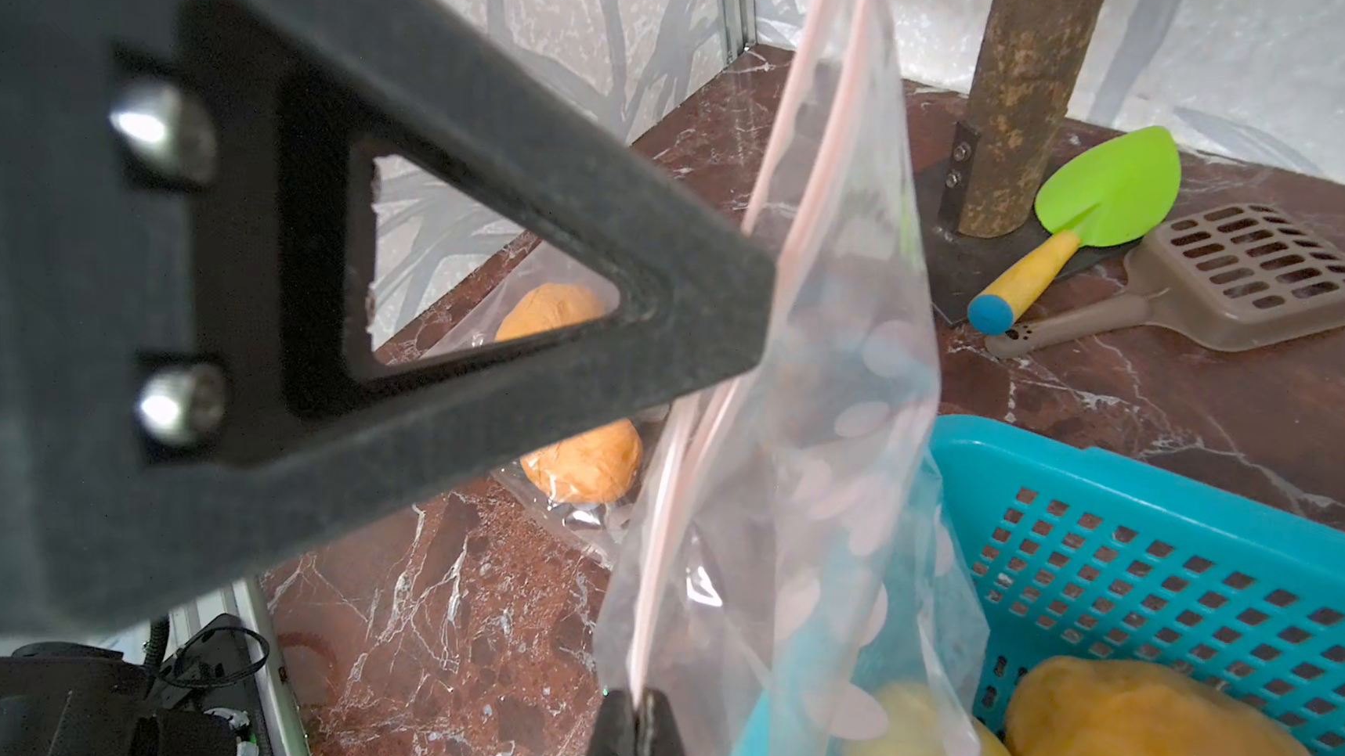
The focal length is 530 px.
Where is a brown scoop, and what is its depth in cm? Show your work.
Position in the image: (1235, 279)
Endpoints: (1168, 222), (1198, 342)
Apparent span = √((1198 - 1168)² + (342 - 222)²) = 124 px
Real span ≈ 7.8 cm
Distance from the camera = focal length · real span / apparent span = 530 · 7.8 / 124 = 33.3 cm
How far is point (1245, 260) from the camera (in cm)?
30.5
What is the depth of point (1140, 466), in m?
0.19
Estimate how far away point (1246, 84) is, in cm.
36.6
